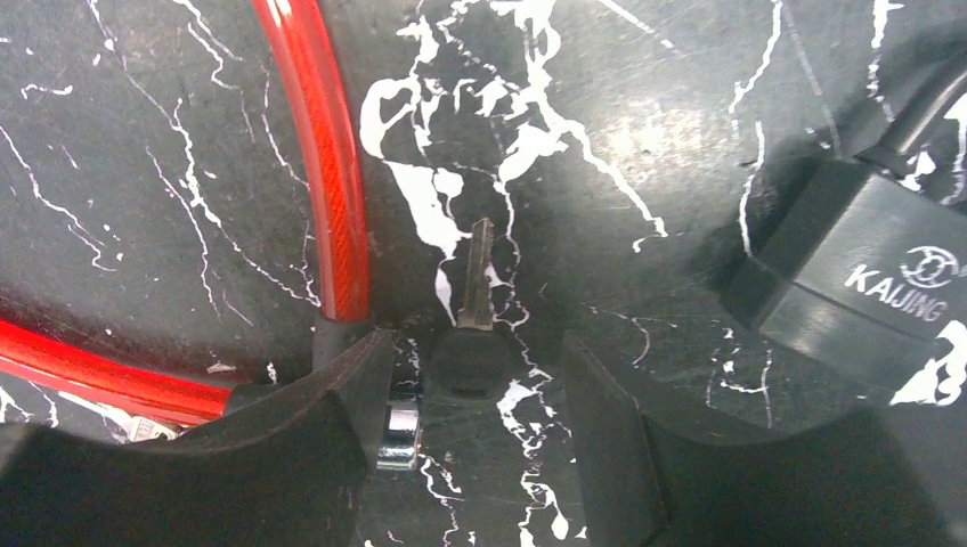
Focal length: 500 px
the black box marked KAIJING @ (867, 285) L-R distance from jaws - 9.7 centimetres right
